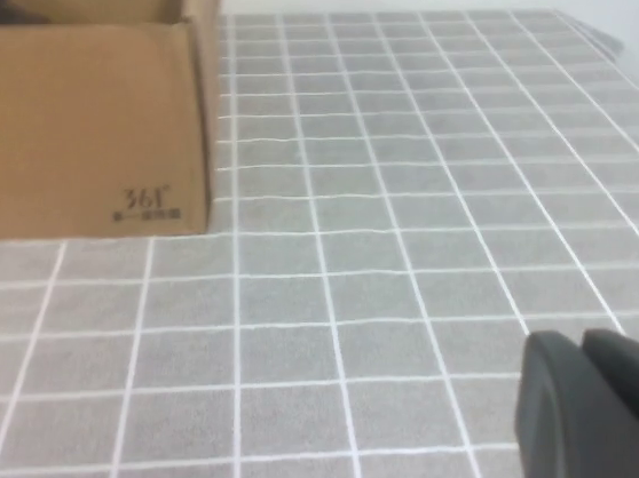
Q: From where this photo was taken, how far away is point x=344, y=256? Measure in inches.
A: I'd say 15.4in.
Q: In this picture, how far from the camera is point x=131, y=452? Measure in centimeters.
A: 28.0cm.
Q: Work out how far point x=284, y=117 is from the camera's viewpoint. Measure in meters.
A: It's 0.529m away.
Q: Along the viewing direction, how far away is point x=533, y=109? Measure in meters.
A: Roughly 0.555m from the viewpoint.
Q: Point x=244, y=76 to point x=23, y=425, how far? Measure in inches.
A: Close to 14.7in.
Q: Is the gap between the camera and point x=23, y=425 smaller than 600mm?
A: Yes
